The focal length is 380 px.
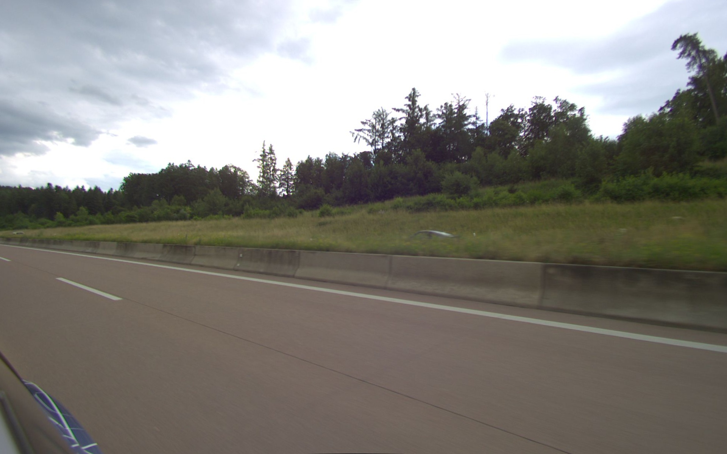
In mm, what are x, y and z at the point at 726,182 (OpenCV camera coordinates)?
(28571, -3274, 29284)

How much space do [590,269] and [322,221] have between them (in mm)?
46049

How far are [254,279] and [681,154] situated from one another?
42.5 meters

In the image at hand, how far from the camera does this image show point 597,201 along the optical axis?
34.0m

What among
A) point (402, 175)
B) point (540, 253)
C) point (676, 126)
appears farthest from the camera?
point (402, 175)

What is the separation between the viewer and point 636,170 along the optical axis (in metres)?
39.3

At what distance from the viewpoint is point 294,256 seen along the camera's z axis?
38.3 feet

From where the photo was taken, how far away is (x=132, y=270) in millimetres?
14684

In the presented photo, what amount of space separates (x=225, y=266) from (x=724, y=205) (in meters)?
33.3

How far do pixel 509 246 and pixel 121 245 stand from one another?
22.7 m

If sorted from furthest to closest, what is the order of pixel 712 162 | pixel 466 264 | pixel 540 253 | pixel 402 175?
pixel 402 175 → pixel 712 162 → pixel 466 264 → pixel 540 253

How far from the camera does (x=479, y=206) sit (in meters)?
41.0

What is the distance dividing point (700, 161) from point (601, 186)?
1184cm

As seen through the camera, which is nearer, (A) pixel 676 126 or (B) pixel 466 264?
(B) pixel 466 264

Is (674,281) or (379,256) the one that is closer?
(674,281)

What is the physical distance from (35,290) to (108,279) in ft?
6.83

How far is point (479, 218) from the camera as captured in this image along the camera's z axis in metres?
37.4

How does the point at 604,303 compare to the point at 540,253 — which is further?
the point at 540,253

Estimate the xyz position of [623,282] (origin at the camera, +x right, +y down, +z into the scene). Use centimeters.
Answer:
(426, 88, 606)

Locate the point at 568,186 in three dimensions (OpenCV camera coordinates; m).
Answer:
(24.86, -4.51, 44.55)

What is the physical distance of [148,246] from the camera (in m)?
19.9

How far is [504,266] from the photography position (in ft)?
24.2

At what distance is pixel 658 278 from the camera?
5767 millimetres
